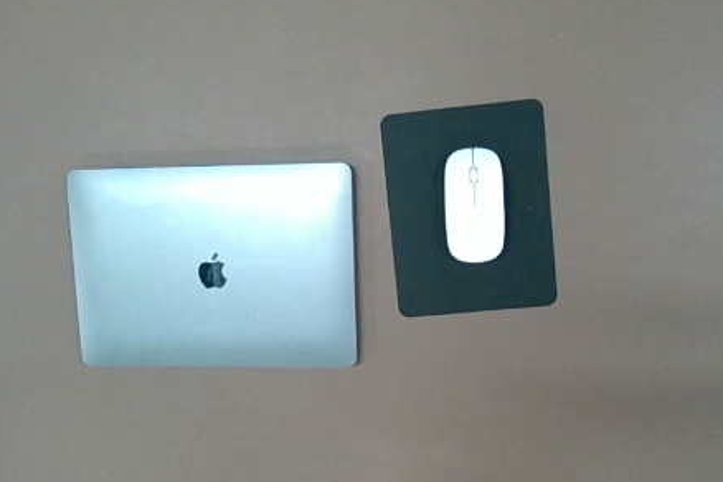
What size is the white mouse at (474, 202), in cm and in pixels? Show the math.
Actual size ≈ 11.5 cm
Edge pixels: (474, 147), (474, 263)
Size in the image = 263 − 147 = 116 px
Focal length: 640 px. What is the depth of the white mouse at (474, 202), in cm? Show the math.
Distance from the camera = focal length × actual size ÷ size in the image = 640 × 11.5 ÷ 116 = 63.4 cm
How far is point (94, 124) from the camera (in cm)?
66.7
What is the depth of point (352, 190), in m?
0.653
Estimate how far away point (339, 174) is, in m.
0.648
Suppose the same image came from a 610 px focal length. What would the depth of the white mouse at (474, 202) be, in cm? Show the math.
Distance from the camera = focal length × actual size ÷ size in the image = 610 × 11.5 ÷ 116 = 60.5 cm
